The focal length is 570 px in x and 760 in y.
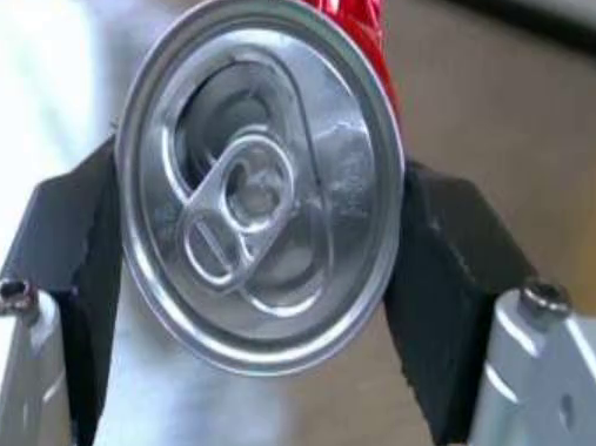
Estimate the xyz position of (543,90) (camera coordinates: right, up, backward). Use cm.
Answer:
(36.0, 15.0, -91.4)

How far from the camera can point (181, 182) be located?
0.118 m

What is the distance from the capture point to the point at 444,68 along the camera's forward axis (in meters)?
0.919

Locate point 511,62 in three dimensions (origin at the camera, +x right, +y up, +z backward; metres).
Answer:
(0.329, 0.191, -0.950)

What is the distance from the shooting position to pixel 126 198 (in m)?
0.118

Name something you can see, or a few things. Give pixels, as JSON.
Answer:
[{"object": "can", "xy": [259, 182]}]

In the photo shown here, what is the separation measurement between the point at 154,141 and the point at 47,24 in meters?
0.141

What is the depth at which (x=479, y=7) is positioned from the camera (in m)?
1.001

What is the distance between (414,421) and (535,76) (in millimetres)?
529

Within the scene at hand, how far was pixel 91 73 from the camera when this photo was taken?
22.7 cm

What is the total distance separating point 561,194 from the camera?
2.604ft

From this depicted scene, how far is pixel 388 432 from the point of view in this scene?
22.95 inches

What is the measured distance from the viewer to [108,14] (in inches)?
9.40
